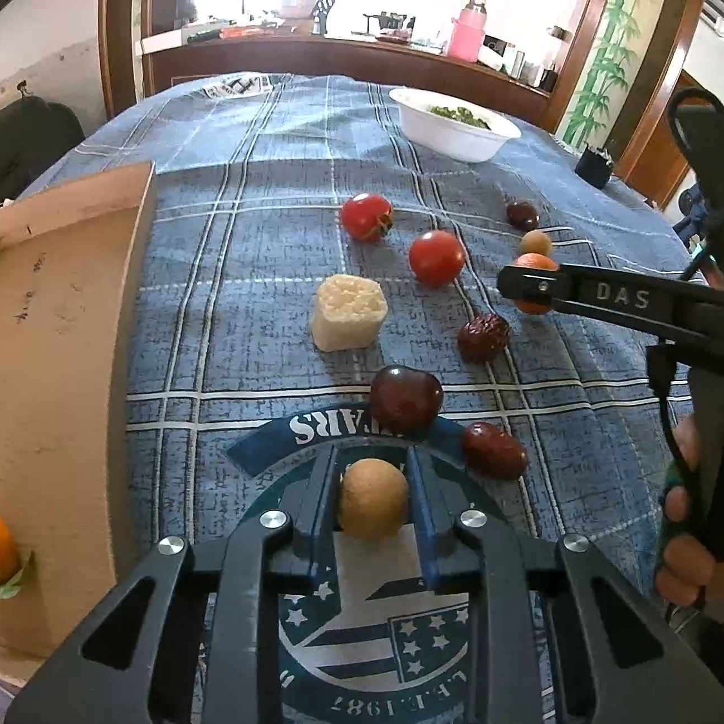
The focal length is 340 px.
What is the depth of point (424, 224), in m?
0.227
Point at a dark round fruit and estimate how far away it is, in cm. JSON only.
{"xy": [406, 399], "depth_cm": 13.2}
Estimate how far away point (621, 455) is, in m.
0.153
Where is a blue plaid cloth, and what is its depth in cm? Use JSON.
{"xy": [255, 279], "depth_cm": 17.8}
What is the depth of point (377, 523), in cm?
10.6
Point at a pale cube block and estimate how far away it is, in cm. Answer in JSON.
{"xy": [348, 312], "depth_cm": 14.4}
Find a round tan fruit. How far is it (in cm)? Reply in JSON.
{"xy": [373, 499], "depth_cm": 10.5}
